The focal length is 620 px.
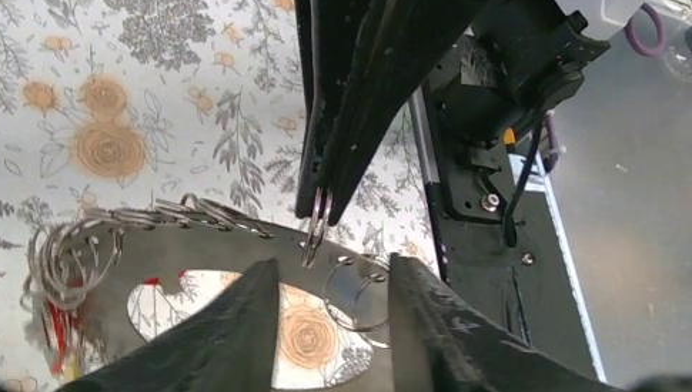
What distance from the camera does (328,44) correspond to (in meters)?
0.132

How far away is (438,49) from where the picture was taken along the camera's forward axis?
0.131 m

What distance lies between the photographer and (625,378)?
0.476m

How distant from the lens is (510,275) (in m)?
0.477

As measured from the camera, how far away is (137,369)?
0.258ft

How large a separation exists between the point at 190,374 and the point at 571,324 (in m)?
0.452

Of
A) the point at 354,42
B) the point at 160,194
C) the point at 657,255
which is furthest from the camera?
the point at 657,255

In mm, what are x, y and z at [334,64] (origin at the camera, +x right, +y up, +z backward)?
(-3, 29, -135)

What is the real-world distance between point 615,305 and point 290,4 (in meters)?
0.373

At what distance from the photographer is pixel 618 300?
51.5 centimetres

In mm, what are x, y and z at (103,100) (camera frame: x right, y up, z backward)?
(-161, 63, -404)

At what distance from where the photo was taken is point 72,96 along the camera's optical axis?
395 millimetres

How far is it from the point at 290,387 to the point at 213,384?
301 mm

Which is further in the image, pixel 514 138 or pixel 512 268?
pixel 514 138

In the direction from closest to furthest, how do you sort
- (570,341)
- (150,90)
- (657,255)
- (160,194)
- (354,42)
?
1. (354,42)
2. (160,194)
3. (150,90)
4. (570,341)
5. (657,255)

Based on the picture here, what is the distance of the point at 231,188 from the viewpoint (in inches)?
16.24

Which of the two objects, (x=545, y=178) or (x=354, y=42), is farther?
(x=545, y=178)

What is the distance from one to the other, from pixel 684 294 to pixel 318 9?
54.6 cm

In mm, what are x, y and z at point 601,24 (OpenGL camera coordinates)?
(166, 111, -397)

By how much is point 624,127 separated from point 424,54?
58.5 cm

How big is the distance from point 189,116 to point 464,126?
220 mm

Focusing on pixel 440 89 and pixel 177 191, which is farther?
pixel 440 89

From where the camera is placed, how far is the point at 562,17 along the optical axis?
405 mm
